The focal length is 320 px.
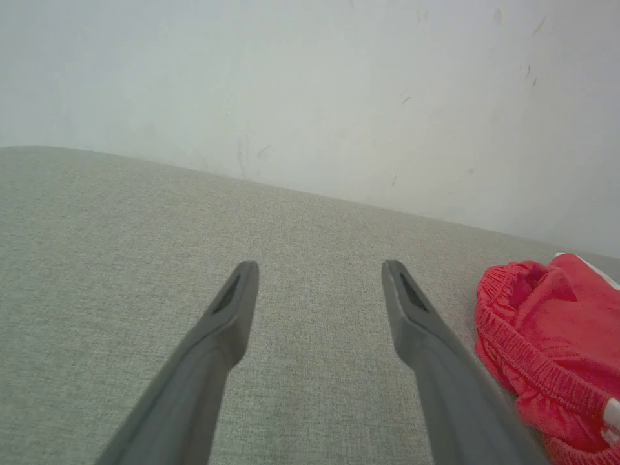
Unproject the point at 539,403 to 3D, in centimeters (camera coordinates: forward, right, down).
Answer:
(16.7, 12.8, 9.6)

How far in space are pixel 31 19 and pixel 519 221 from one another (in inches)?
32.84

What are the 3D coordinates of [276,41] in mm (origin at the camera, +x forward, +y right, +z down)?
(427, -46, -262)

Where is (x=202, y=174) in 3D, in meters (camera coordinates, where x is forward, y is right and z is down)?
(0.392, -0.131, -0.070)

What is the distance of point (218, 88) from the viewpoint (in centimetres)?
46.5

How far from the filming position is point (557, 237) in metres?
0.592

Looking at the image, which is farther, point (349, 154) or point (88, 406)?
point (349, 154)

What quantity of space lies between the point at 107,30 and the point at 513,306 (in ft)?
1.885

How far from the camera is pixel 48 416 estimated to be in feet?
0.494

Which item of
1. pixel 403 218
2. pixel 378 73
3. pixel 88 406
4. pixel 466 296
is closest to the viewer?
pixel 88 406

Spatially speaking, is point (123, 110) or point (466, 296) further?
point (123, 110)

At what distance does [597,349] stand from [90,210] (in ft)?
1.359

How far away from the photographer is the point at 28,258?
0.735ft

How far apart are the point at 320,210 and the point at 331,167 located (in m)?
0.194

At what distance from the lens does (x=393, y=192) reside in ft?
1.812

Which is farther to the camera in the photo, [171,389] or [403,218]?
[403,218]

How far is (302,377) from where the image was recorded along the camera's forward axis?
7.22 inches

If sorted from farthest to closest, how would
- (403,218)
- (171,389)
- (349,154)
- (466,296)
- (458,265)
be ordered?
(349,154), (403,218), (458,265), (466,296), (171,389)

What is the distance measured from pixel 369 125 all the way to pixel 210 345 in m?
0.471

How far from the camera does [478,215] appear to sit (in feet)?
1.878

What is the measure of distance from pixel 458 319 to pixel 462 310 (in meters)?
0.015

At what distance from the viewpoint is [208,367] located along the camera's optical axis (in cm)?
6.9

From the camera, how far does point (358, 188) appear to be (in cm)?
55.2
